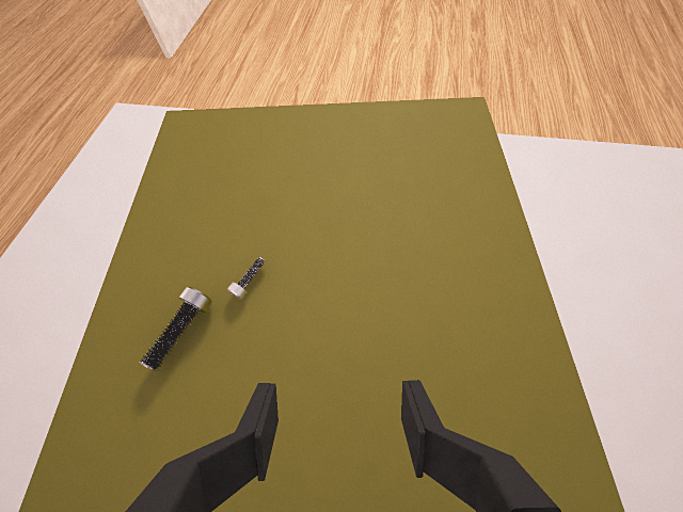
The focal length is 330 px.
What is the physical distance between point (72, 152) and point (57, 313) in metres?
1.943

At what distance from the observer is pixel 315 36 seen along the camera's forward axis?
7.049 feet

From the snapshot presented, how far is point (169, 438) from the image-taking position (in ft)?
0.773

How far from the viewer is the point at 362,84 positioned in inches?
74.39

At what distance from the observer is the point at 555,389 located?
240mm

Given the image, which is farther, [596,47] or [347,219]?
[596,47]

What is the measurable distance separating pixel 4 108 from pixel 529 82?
3025mm

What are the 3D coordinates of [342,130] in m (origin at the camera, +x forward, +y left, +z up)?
(0.381, -0.001, 0.145)

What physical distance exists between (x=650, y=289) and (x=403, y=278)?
0.667ft

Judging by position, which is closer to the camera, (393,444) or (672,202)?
(393,444)

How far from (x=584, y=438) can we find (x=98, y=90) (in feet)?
8.638

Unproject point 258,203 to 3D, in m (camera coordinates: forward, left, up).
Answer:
(0.335, 0.084, 0.054)

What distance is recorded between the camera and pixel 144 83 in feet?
6.505

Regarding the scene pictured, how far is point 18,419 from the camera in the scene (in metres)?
0.246

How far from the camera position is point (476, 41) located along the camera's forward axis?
2049 mm

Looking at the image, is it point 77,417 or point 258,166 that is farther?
point 258,166

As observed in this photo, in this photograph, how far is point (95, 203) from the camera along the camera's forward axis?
1.130ft
